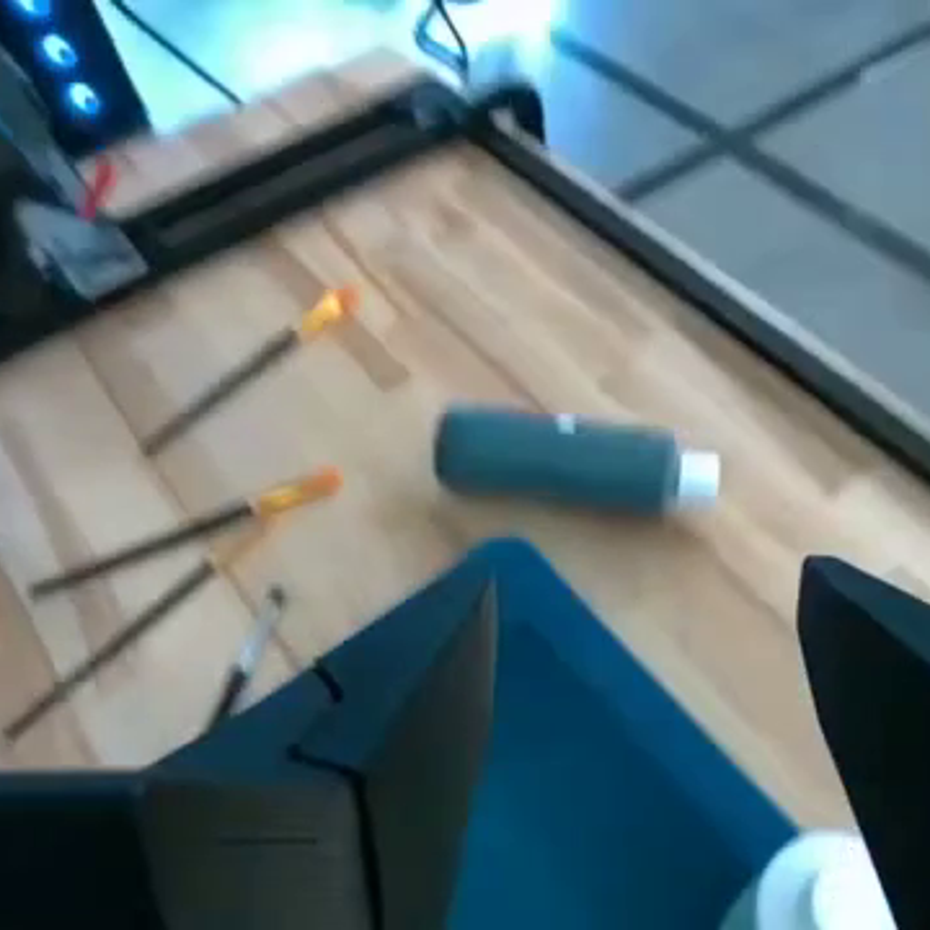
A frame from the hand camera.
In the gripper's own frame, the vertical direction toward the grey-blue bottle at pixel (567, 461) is down.
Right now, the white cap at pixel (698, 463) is 0.372 metres from the gripper tips.
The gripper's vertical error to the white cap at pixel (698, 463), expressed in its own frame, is 0.115 metres down.
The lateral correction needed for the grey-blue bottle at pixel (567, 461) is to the left.
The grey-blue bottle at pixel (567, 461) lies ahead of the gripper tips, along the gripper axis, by 0.349 metres.
